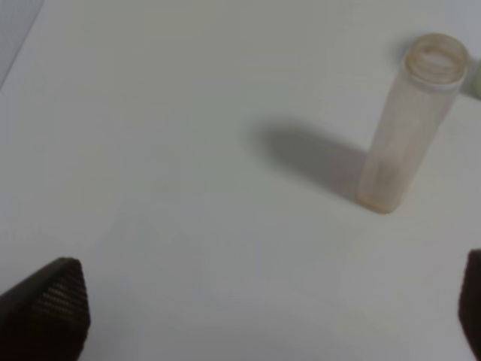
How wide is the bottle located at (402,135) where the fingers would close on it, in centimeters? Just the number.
3.8
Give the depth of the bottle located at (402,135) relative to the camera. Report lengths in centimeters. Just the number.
30.9
